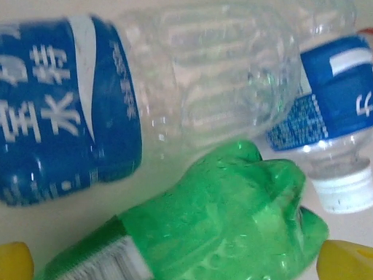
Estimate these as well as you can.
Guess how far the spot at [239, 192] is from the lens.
about 10.0 centimetres
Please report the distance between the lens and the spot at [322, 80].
about 13.9 centimetres
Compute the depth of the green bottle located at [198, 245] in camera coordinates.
about 9.1 centimetres
